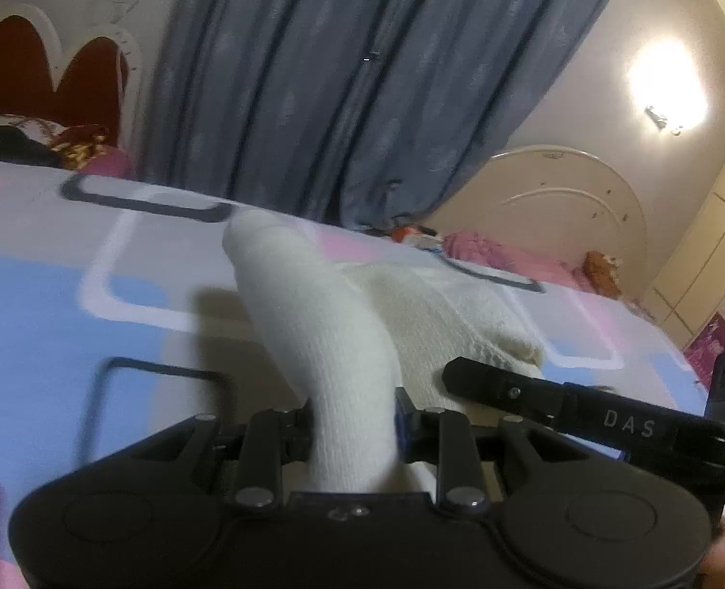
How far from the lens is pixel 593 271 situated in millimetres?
1710

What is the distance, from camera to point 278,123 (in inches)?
43.42

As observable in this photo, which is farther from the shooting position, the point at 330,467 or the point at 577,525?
the point at 330,467

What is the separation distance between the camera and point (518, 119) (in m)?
1.152

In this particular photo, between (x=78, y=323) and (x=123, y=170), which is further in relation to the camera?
(x=123, y=170)

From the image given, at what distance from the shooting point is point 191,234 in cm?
36.1

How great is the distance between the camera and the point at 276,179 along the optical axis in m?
1.239

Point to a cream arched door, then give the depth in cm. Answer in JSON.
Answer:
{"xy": [571, 208], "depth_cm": 155.0}

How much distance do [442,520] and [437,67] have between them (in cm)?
131.3

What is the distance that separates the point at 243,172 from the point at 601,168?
165.3 cm

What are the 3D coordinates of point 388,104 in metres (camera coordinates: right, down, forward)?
(0.088, -0.657, 1.107)

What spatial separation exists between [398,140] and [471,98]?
1.077ft

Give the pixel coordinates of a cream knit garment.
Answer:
(418, 314)

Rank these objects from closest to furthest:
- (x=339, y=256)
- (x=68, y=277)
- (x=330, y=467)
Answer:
(x=330, y=467) → (x=68, y=277) → (x=339, y=256)

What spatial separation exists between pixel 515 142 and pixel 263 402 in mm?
1491

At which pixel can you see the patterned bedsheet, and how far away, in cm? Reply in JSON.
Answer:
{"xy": [57, 291], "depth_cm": 22.7}

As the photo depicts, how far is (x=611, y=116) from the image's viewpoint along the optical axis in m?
1.262

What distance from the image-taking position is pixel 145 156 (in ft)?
3.421

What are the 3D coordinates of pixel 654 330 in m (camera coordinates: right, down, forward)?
(0.766, 0.084, 0.704)

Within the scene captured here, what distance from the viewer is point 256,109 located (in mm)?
1041
